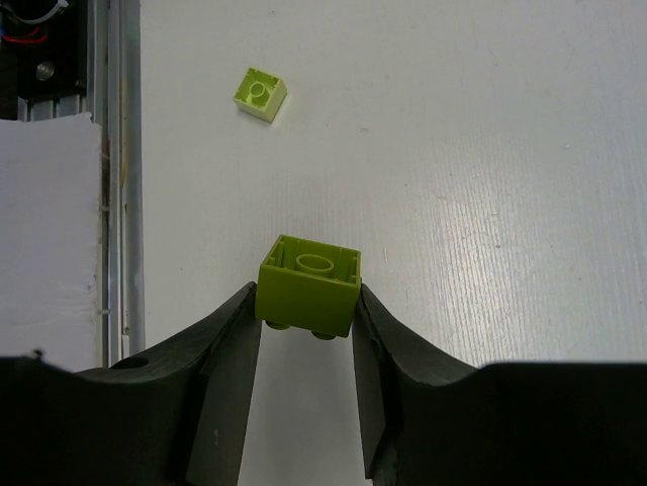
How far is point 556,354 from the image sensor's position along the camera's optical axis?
27.5 centimetres

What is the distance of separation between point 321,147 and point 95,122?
0.728 feet

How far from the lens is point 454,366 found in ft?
0.247

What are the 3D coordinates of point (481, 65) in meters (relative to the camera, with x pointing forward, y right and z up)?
(0.312, 0.125, 0.146)

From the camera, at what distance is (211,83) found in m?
0.356

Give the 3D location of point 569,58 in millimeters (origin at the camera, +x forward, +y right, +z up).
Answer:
(300, 188, 146)

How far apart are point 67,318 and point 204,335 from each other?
1.068 feet

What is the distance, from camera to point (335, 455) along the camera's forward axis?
0.294 metres

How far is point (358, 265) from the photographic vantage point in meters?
0.136

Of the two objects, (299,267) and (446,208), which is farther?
(446,208)

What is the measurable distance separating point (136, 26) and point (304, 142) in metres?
0.224

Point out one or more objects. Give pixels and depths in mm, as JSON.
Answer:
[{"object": "lime-green brick", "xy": [309, 278], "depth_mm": 121}]

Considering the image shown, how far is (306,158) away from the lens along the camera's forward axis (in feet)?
1.080

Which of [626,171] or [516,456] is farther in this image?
[626,171]

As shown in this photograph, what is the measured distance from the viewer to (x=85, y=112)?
0.373 metres

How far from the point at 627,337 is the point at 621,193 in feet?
0.332

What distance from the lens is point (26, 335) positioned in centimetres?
35.2

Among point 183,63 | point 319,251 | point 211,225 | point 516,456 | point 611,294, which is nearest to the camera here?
point 516,456
